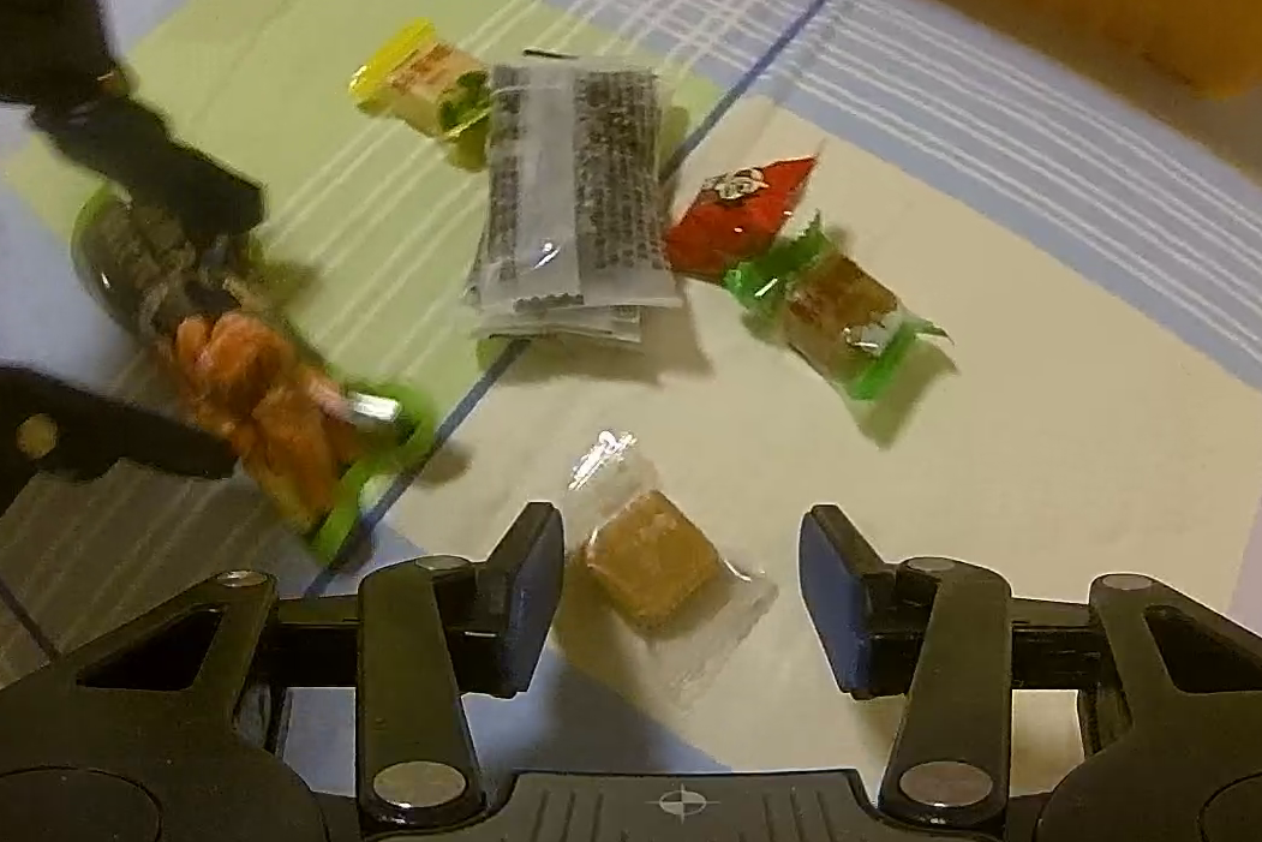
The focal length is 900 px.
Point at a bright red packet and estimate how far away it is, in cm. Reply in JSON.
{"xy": [740, 213], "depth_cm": 18.9}
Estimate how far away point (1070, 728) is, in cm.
15.3
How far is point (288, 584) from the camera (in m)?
0.167
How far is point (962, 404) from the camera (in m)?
0.194
